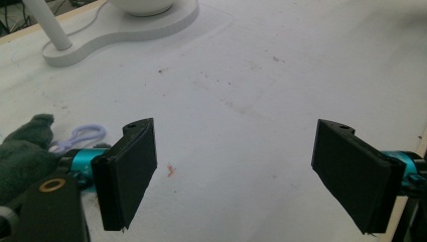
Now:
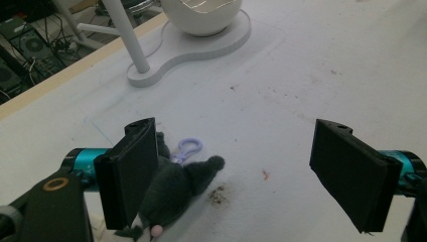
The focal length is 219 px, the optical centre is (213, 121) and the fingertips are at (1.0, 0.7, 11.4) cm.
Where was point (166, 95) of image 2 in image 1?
[84, 76]
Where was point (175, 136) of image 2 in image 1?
[78, 122]
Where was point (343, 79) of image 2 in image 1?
[285, 66]
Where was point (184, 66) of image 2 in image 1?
[115, 46]
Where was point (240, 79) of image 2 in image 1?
[172, 62]
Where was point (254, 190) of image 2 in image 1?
[152, 188]
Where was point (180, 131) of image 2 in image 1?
[85, 116]
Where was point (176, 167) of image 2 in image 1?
[36, 155]
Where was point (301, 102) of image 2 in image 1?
[233, 89]
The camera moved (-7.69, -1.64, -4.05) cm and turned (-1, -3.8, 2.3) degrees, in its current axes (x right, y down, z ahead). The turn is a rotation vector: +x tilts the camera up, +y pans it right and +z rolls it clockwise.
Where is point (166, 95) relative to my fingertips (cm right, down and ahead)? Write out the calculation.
Same point in image 1: (84, 76)
Lens distortion: small
Corrected for the turn = (84, 76) rotated by (1, 3.8, -2.3) degrees = (101, 78)
Disparity in x = 101 − 166 = -65 px
Pixels from centre = 101 − 213 = -112 px
Depth = (focal length × move right − pixels from centre × move ahead) / disparity = (219 × (-7.69) − (-112) × (-4.05)) / (-65) = (-1684.11 − 453.6) / (-65) = -2137.71 / (-65) = 32.9 cm
Right of the camera = (x − centre x) × depth / focal length = (166 − 213) × 32.9 / 219 = -7.1 cm
Down from the camera = (y − centre y) × depth / focal length = (95 − 121) × 32.9 / 219 = -3.9 cm
Offset = (right, down, depth) − fingertips = (-7.1, -3.9, 32.9) − (1.0, 0.7, 11.4) = (-8.1, -4.6, 21.5) cm
If I closed now, would that point be between the fingertips? no
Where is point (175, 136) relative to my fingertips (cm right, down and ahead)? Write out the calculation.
Same point in image 1: (78, 122)
Lens distortion: small
Corrected for the turn = (78, 122) rotated by (1, 3.8, -2.3) degrees = (97, 123)
Disparity in x = 97 − 175 = -78 px
Pixels from centre = 97 − 213 = -116 px
Depth = (focal length × move right − pixels from centre × move ahead) / disparity = (219 × (-7.69) − (-116) × (-4.05)) / (-78) = (-1684.11 − 469.8) / (-78) = -2153.91 / (-78) = 27.6 cm
Right of the camera = (x − centre x) × depth / focal length = (175 − 213) × 27.6 / 219 = -4.8 cm
Down from the camera = (y − centre y) × depth / focal length = (136 − 121) × 27.6 / 219 = 1.9 cm
Offset = (right, down, depth) − fingertips = (-4.8, 1.9, 27.6) − (1.0, 0.7, 11.4) = (-5.8, 1.2, 16.2) cm
If I closed now, would that point be between the fingertips? no
